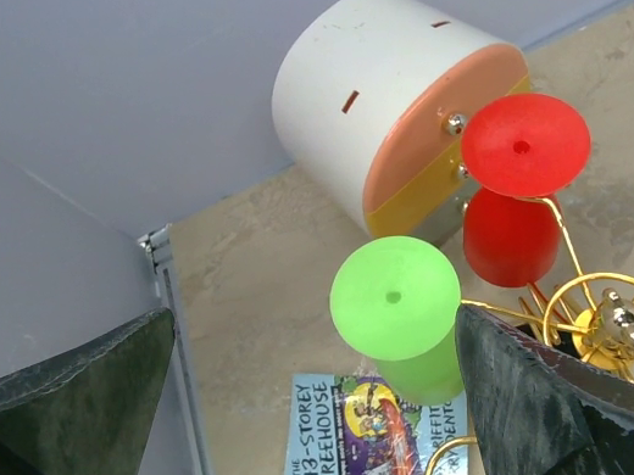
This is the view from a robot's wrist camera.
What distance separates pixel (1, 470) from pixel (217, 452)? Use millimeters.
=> Around 564 millimeters
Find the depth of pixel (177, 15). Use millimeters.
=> Around 512 millimeters
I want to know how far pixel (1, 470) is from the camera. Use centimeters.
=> Around 7.4 centimeters
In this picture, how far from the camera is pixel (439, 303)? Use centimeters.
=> Around 26.2 centimeters
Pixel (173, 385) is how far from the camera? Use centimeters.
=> Around 63.2 centimeters
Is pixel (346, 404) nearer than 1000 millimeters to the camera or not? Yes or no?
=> Yes
